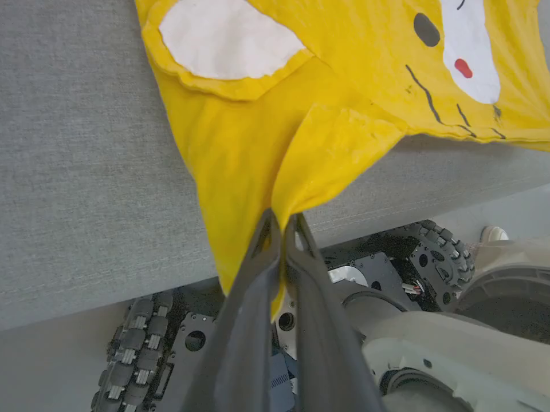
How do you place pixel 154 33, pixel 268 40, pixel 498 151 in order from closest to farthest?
pixel 154 33 → pixel 268 40 → pixel 498 151

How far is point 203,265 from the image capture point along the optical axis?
0.185 m

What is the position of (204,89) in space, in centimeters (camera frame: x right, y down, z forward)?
(-3.5, -5.8, 13.6)

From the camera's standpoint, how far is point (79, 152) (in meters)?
0.139

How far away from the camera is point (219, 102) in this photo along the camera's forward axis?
5.52 inches

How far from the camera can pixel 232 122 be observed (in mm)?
137

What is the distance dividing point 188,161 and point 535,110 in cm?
34.7

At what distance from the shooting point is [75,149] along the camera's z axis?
0.454 feet

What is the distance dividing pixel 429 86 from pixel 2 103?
0.881 feet

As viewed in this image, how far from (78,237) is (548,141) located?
395mm

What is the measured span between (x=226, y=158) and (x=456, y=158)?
0.815 ft

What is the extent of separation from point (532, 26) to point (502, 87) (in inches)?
4.71

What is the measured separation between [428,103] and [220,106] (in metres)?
0.161

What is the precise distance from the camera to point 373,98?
18.5cm

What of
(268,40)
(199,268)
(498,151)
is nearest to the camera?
(268,40)

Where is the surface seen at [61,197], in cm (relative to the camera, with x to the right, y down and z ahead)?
(-10.9, -0.5, 13.8)

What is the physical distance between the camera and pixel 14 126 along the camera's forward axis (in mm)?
126

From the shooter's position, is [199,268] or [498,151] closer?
[199,268]

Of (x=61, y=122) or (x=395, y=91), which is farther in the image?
(x=395, y=91)

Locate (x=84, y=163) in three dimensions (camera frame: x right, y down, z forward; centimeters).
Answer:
(-9.8, -2.2, 14.1)

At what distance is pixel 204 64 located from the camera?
0.459ft

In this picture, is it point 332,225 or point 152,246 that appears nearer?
point 152,246

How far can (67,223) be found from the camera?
0.463ft
